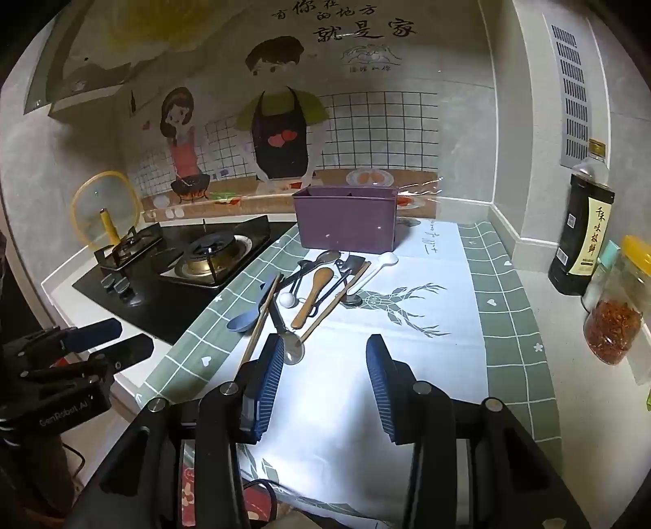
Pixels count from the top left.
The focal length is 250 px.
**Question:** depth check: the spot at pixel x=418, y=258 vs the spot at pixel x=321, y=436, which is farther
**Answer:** The spot at pixel x=418, y=258

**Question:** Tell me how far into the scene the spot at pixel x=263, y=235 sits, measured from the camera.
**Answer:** 21.1 inches

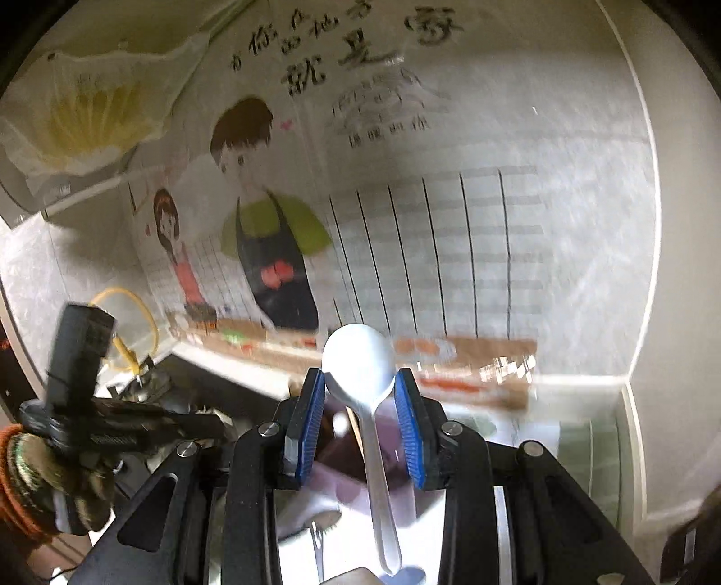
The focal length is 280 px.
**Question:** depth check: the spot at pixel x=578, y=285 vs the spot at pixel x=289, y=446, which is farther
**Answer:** The spot at pixel x=578, y=285

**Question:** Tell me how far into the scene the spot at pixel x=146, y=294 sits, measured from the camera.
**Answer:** 34.9 inches

